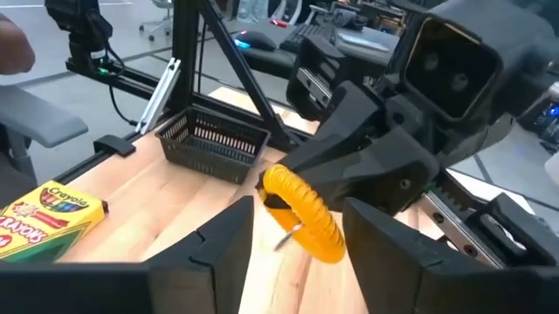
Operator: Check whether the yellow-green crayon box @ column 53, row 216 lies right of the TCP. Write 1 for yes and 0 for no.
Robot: 0
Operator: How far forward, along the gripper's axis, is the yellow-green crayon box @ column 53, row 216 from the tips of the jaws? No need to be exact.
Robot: 6 in
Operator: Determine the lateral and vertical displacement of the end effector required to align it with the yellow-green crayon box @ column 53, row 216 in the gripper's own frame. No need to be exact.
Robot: 10 in left, then 4 in down
